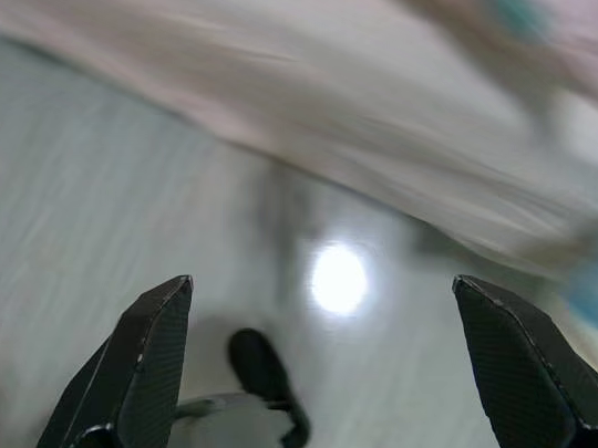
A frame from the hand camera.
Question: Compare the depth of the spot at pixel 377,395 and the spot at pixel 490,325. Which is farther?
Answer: The spot at pixel 377,395 is farther.

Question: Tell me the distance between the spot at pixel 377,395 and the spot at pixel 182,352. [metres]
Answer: Just about 0.575 m.

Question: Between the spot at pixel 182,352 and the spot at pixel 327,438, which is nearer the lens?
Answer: The closer one is the spot at pixel 182,352.

